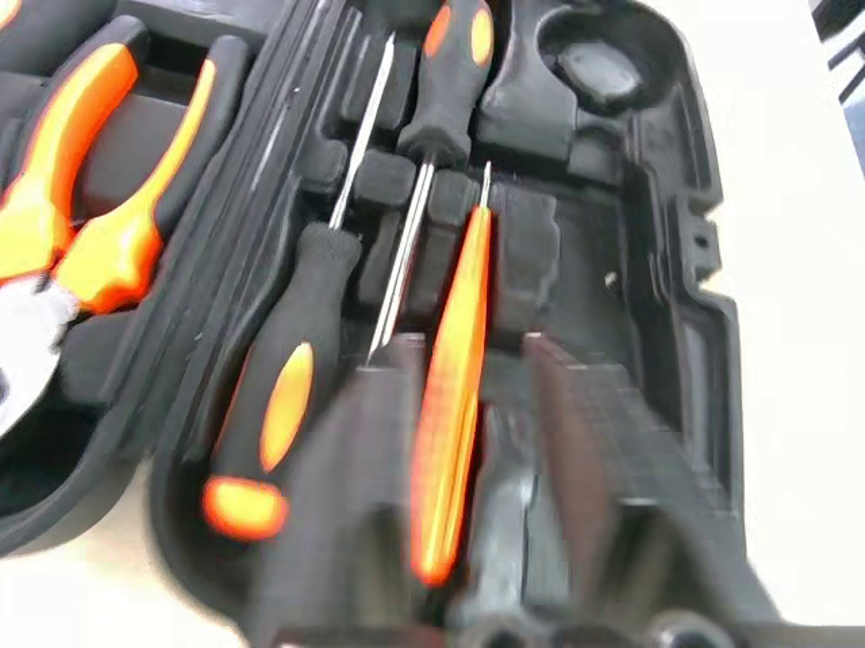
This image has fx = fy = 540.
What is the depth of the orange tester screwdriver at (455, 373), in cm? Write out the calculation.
Physical size ≈ 1.5 cm
Edge pixels: (428, 370), (480, 377)
Size in the image = √((480 - 428)² + (377 - 370)²) = 52 px
Depth = focal length · physical size / size in the image = 540 · 1.5 / 52 = 15.6 cm
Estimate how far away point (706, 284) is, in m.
0.192
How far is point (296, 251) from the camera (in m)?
0.154
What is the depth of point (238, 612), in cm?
10.6
